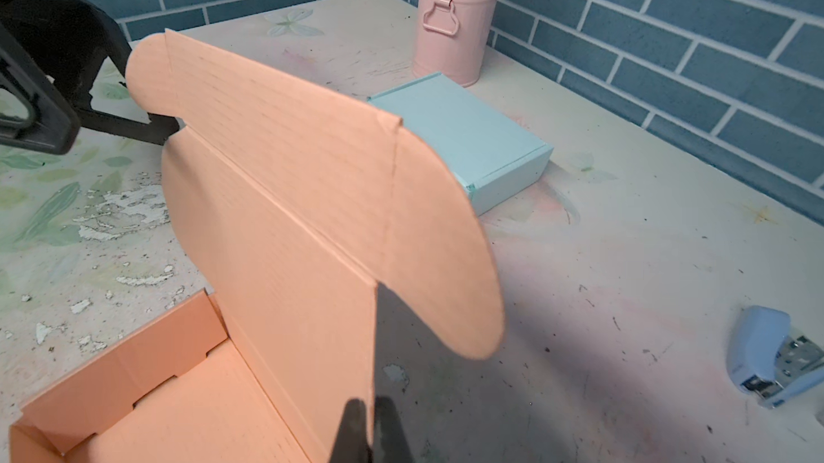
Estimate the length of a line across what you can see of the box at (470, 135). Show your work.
True span ≈ 15.7 cm
Edge pixels: (417, 79), (522, 188)
Apparent span = sqrt((522 - 417)^2 + (188 - 79)^2) = 151 px
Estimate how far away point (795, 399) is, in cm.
24.6
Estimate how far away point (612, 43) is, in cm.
47.6
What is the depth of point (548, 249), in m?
0.321
